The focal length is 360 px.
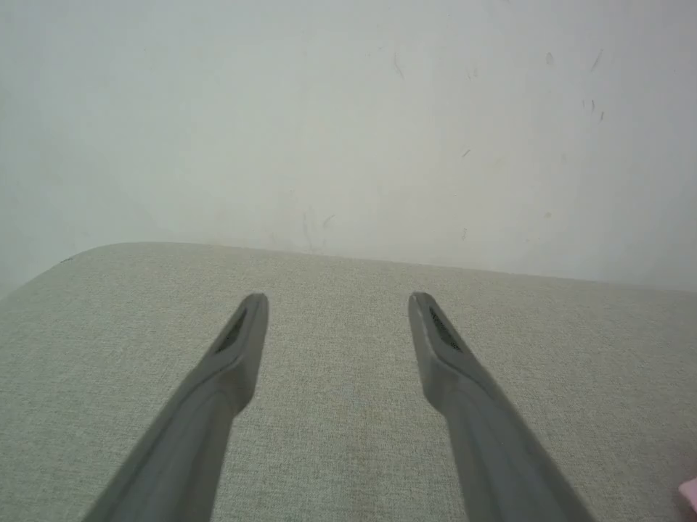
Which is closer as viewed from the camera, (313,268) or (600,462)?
(600,462)

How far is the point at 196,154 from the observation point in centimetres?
55.1

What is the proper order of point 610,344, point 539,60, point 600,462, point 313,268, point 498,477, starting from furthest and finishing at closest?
point 539,60
point 313,268
point 610,344
point 600,462
point 498,477

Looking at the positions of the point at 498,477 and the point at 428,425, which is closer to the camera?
the point at 498,477

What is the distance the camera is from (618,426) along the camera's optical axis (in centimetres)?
23.7

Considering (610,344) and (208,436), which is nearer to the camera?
(208,436)

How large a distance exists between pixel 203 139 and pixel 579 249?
24.90 inches

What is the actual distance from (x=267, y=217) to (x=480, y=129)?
0.356 meters

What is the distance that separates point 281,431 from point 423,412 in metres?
0.091

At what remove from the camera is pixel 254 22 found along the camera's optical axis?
1.511 feet

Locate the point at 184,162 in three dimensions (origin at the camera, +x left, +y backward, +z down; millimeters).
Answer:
(257, -559, -155)

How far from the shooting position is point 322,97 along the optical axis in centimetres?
50.2

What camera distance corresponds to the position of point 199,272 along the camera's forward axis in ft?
1.305

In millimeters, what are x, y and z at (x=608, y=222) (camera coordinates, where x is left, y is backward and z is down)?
(-420, -570, -63)

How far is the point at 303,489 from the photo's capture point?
0.192 metres

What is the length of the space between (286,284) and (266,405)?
0.521 feet

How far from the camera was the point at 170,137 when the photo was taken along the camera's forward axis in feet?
1.772

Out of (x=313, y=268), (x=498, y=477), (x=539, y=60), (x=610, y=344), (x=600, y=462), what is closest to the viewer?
(x=498, y=477)

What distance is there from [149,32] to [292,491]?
0.569 m

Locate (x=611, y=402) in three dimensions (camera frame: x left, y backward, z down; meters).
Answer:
(-0.189, -0.254, 0.102)

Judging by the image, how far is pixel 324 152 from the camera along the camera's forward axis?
541mm

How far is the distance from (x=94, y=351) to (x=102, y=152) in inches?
16.45

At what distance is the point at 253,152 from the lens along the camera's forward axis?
546 millimetres
